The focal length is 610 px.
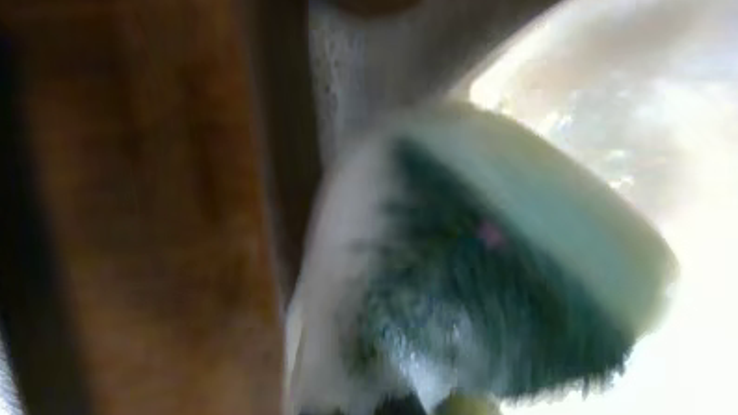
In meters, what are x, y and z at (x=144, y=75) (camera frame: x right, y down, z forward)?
(-0.043, -0.025, 0.115)

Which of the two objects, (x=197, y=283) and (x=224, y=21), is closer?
(x=224, y=21)

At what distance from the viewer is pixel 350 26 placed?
114mm

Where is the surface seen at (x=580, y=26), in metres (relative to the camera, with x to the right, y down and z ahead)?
(0.042, -0.036, 0.119)

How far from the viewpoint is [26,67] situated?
0.367ft

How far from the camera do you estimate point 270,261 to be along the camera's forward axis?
13.3 cm

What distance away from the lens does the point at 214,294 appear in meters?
0.135

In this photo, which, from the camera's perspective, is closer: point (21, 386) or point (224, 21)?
point (224, 21)

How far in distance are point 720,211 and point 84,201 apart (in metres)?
0.143

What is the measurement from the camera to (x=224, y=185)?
125 mm

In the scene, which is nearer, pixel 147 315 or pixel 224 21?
pixel 224 21

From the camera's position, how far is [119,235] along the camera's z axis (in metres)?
0.127

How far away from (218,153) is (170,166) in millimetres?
10

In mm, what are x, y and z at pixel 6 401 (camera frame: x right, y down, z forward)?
(-83, 44, 138)

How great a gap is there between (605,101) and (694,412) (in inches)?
3.83

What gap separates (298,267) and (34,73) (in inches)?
2.55

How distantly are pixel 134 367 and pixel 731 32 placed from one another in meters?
0.150

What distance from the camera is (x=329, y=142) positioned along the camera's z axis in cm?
12.4

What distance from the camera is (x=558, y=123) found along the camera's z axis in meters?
0.128

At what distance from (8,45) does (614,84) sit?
0.394ft

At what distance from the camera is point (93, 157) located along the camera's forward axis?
0.393 feet
